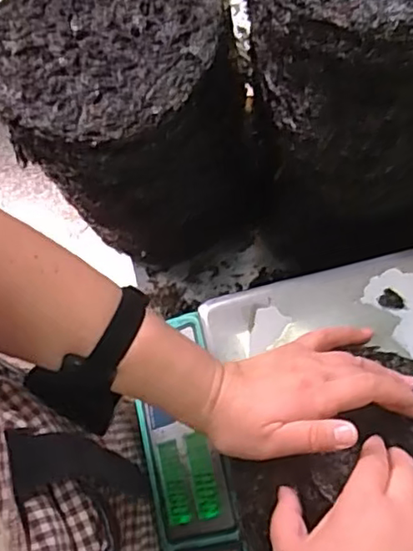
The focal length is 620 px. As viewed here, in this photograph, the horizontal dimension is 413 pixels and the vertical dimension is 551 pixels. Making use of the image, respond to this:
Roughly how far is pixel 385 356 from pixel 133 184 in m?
0.25

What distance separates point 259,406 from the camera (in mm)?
435

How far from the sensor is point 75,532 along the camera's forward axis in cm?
39.5

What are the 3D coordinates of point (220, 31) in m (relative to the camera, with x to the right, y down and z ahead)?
(0.012, -0.189, 0.478)

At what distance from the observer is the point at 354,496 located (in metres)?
0.39

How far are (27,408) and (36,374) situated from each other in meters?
0.04

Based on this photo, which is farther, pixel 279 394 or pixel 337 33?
pixel 279 394

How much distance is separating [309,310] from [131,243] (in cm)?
24.1

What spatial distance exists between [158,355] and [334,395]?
12.9 cm

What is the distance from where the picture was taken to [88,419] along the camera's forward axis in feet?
1.53

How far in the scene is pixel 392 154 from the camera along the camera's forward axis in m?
0.47

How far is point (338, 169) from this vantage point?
1.653 ft

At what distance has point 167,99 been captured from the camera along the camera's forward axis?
1.530 feet

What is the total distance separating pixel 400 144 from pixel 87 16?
268 millimetres

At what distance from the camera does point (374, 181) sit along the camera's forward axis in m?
0.51

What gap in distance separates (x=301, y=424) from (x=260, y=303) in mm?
133

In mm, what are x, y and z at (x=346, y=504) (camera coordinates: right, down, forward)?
(89, 144, 385)

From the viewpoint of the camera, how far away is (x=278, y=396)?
43.9cm

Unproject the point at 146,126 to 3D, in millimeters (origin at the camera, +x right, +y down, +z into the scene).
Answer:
(-44, -110, 461)
